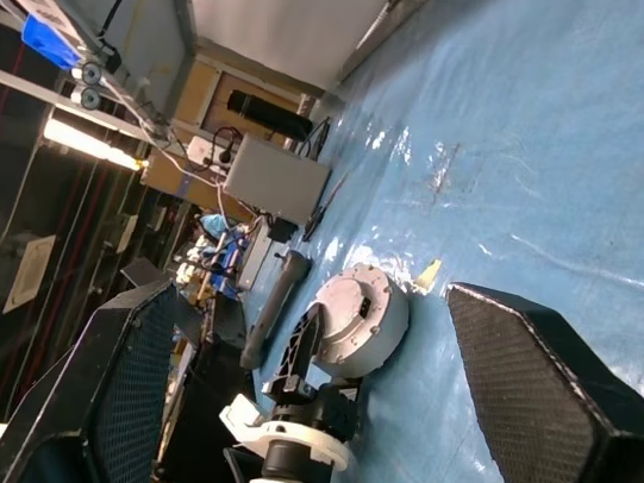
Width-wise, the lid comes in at 3.4 inches.
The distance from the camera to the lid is 13.2 inches.
